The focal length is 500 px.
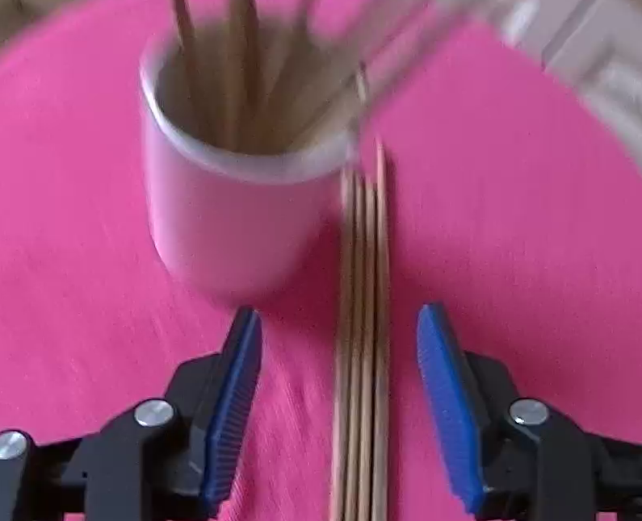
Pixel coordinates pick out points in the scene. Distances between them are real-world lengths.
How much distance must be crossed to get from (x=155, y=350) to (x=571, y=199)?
28.6 centimetres

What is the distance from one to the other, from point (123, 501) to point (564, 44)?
64.8 centimetres

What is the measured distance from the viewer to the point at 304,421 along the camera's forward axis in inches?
8.66

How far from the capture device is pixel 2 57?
0.255 m

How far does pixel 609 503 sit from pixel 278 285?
187 mm

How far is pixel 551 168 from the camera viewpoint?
0.328 m

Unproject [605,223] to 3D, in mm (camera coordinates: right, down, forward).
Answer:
(207, -21, 321)

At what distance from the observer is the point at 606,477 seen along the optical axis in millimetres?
65

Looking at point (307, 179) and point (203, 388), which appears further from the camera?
point (307, 179)

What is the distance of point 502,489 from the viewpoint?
0.217ft

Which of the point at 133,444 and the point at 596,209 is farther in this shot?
the point at 596,209

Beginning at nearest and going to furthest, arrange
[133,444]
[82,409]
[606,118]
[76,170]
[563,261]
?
[133,444], [82,409], [76,170], [563,261], [606,118]

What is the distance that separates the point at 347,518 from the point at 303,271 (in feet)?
0.401

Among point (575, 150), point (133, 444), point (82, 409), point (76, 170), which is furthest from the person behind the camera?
point (575, 150)

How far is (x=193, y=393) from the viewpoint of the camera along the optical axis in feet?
0.299

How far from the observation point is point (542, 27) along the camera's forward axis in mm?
525

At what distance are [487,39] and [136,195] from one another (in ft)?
1.020

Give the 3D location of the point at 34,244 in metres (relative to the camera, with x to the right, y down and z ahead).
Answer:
(-0.142, -0.004, 0.219)

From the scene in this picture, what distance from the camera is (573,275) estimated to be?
29.4 centimetres

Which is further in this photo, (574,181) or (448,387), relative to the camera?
(574,181)

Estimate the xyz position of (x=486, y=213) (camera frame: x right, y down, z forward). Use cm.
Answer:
(10.2, -2.8, 29.5)

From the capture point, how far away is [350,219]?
265 mm

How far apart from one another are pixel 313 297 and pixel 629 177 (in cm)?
29.2
